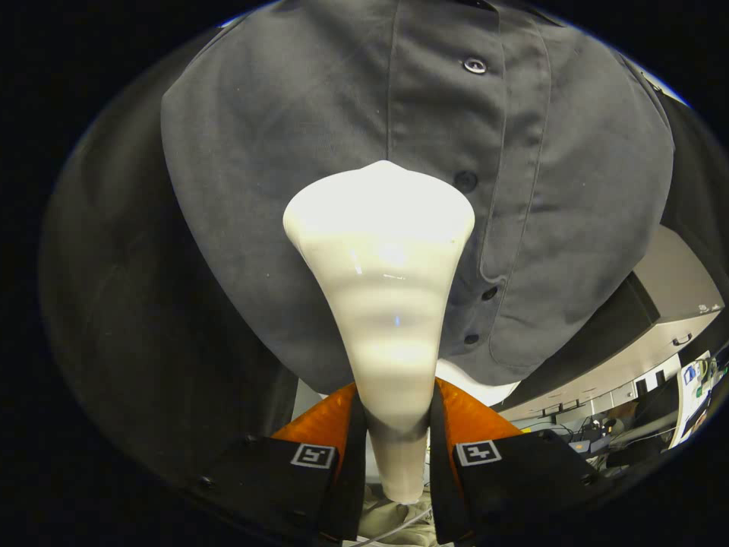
(1) What's the camera depth reading for the white garment steamer at pixel (383, 304)? Answer in cm.
Solution: 11.1 cm
(2) What depth does the camera see the button placket at pixel (470, 182) at? Answer in cm.
Solution: 13.6 cm
(3) What depth does the camera see the hanging dark grey button-up shirt at pixel (269, 152) at? Answer in cm.
Solution: 13.4 cm
(4) The surface at (325, 311) — depth? Answer in cm.
Solution: 21.7 cm
